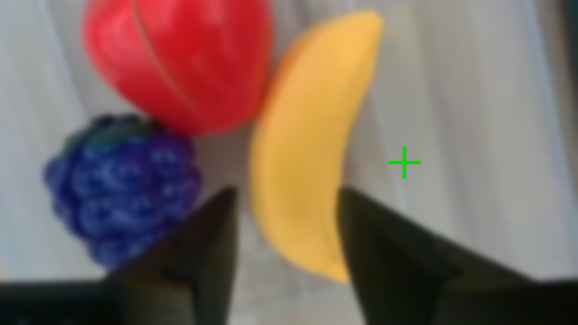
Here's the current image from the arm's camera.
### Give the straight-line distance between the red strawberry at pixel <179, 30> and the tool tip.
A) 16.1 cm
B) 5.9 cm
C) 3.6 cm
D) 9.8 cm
B

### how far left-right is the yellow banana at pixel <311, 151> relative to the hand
Right by 0.8 cm

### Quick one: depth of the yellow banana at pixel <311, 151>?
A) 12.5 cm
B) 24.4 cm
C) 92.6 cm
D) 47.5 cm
A

